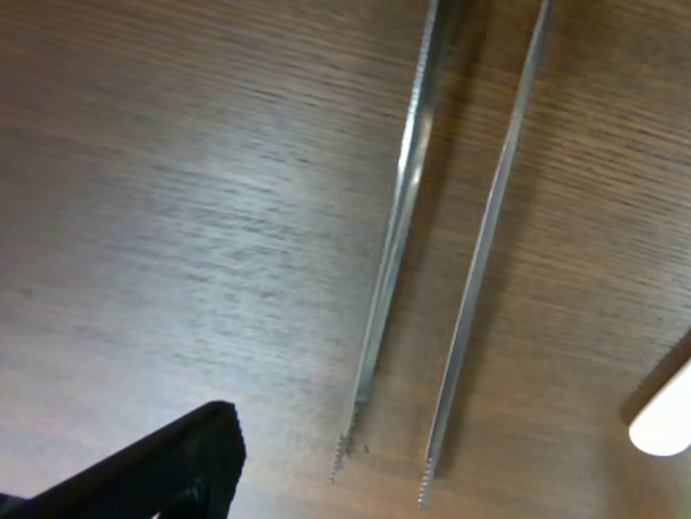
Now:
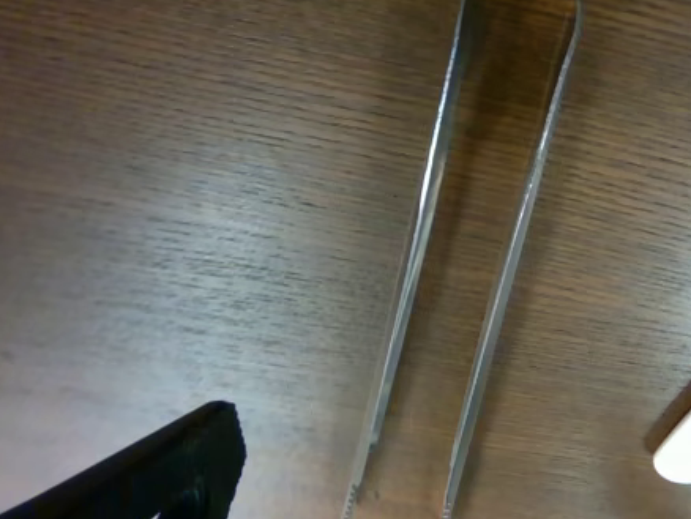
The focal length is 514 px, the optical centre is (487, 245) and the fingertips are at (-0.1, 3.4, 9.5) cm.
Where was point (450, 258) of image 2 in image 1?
[436, 219]
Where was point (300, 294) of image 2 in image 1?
[295, 248]
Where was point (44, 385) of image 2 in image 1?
[61, 323]
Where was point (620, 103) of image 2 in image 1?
[599, 73]
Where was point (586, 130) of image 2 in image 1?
[565, 98]
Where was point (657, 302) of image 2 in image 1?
[635, 274]
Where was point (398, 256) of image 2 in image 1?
[384, 219]
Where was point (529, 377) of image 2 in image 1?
[510, 342]
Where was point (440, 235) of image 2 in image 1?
[427, 196]
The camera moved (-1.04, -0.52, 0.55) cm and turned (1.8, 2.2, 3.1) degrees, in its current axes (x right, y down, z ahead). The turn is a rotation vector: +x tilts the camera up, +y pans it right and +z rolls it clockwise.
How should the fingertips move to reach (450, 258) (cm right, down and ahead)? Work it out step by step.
In image 1: (436, 219)
Lens distortion: small
Without the rotation = (436, 219) rotated by (-1.8, -2.2, -3.1) degrees = (415, 238)
Disparity in x = 415 - 450 = -35 px
Pixels from centre = 415 - 487 = -72 px
Depth = (focal length · move right - pixels from centre · move ahead) / disparity = (514 · (-1.04) - (-72) · 0.55) / (-35) = (-534.56 - (-39.6)) / (-35) = -494.96 / (-35) = 14.1 cm
Right of the camera = (x - centre x) · depth / focal length = (450 - 487) · 14.1 / 514 = -1.0 cm
Down from the camera = (y - centre y) · depth / focal length = (258 - 245) · 14.1 / 514 = 0.4 cm
Offset = (right, down, depth) - fingertips = (-1.0, 0.4, 14.1) - (-0.1, 3.4, 9.5) = (-0.9, -3.0, 4.6) cm
Would the fingertips close on that exact spot? no
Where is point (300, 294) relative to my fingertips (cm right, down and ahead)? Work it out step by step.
In image 1: (295, 248)
Lens distortion: small
Without the rotation = (295, 248) rotated by (-1.8, -2.2, -3.1) degrees = (273, 275)
Disparity in x = 273 - 300 = -27 px
Pixels from centre = 273 - 487 = -214 px
Depth = (focal length · move right - pixels from centre · move ahead) / disparity = (514 · (-1.04) - (-214) · 0.55) / (-27) = (-534.56 - (-117.7)) / (-27) = -416.86 / (-27) = 15.4 cm
Right of the camera = (x - centre x) · depth / focal length = (300 - 487) · 15.4 / 514 = -5.6 cm
Down from the camera = (y - centre y) · depth / focal length = (294 - 245) · 15.4 / 514 = 1.5 cm
Offset = (right, down, depth) - fingertips = (-5.6, 1.5, 15.4) - (-0.1, 3.4, 9.5) = (-5.5, -1.9, 5.9) cm
Would the fingertips close on that exact spot? no
